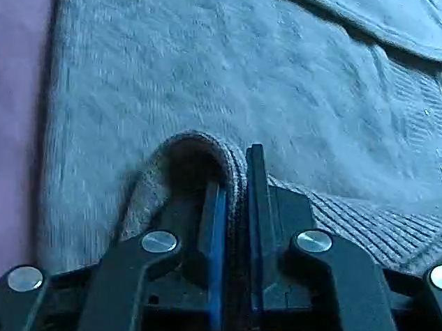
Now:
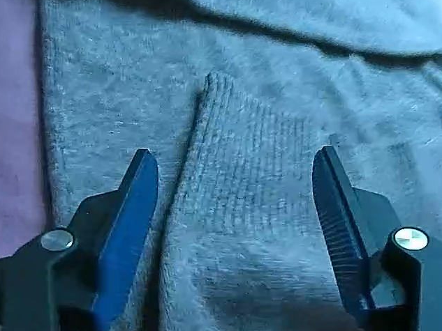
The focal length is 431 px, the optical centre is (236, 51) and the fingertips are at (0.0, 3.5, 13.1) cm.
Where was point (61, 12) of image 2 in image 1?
out of view
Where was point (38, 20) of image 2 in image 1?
out of view
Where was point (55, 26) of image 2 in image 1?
out of view
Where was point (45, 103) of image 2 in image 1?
[58, 14]
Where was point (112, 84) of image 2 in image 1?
[135, 12]
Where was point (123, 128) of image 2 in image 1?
[140, 61]
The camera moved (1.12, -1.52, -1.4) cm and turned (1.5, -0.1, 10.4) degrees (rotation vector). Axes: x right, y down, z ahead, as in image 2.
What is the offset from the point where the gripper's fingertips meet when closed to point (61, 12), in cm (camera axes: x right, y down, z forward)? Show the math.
Match in image 1: out of view, so can't triangulate
Depth ~ 15.3 cm
Right of the camera ~ -6.6 cm
Down from the camera ~ -1.5 cm
From the fingertips = (right, down, depth) - fingertips = (-6.6, -1.5, 15.3) - (0.0, 3.5, 13.1) = (-6.6, -5.0, 2.2) cm
If I closed now, would that point be between the fingertips? no
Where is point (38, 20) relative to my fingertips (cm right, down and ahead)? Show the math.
Match in image 1: out of view, so can't triangulate
Depth ~ 14.6 cm
Right of the camera ~ -7.3 cm
Down from the camera ~ -1.1 cm
From the fingertips = (right, down, depth) - fingertips = (-7.3, -1.1, 14.6) - (0.0, 3.5, 13.1) = (-7.3, -4.6, 1.5) cm
If I closed now, would that point be between the fingertips? no
